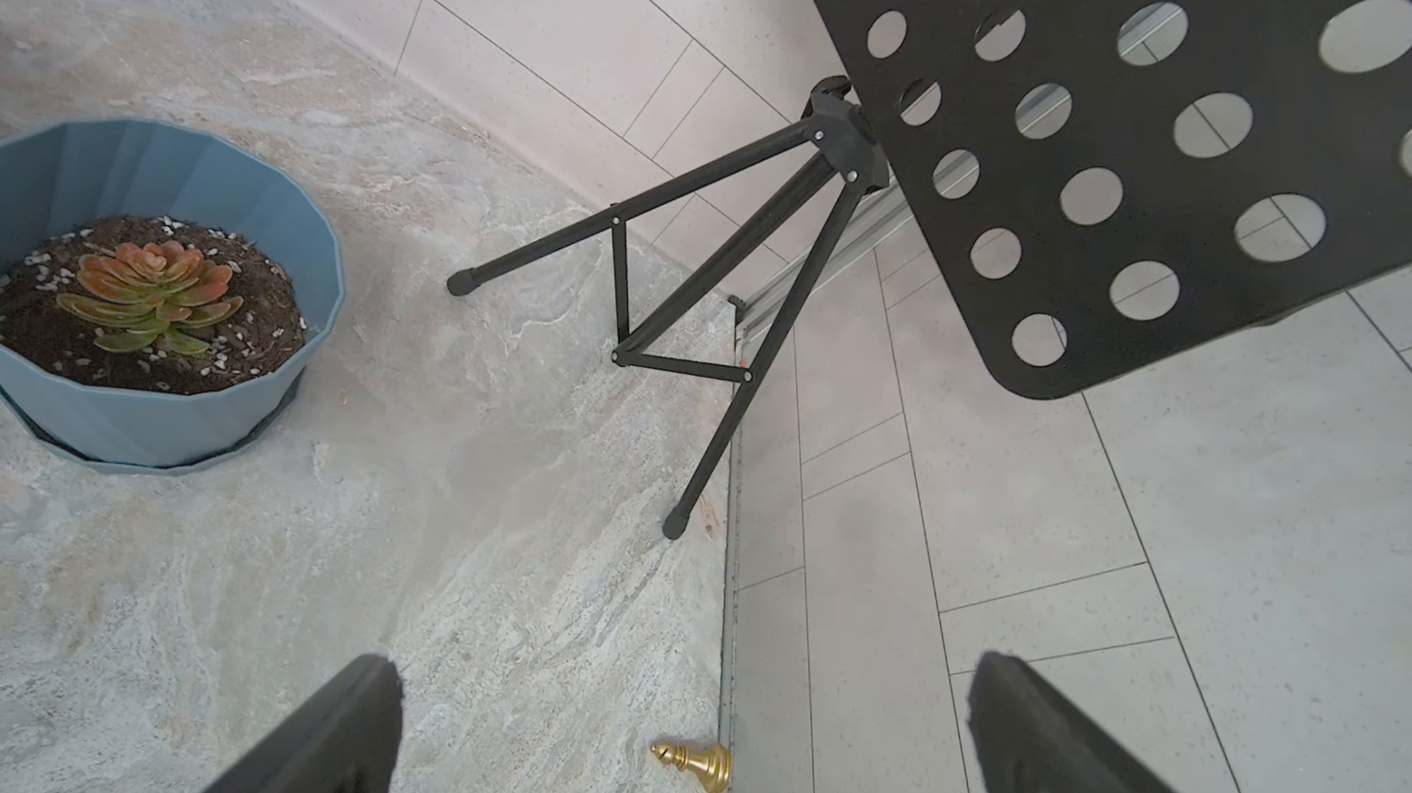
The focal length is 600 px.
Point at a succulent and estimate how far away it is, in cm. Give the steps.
Pixel: (158, 288)
Edges: (146, 346), (152, 243)
Size in pixels = √((152 − 146)² + (346 − 243)²) = 103 px
Real size ≈ 4.7 cm
Distance = focal length × real size ÷ size in pixels = 600 × 4.7 ÷ 103 = 27.4 cm
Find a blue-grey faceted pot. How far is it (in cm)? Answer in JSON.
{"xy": [39, 184], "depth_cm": 27.2}
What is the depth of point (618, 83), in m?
0.58
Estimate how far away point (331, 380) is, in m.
0.41
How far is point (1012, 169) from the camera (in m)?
0.28
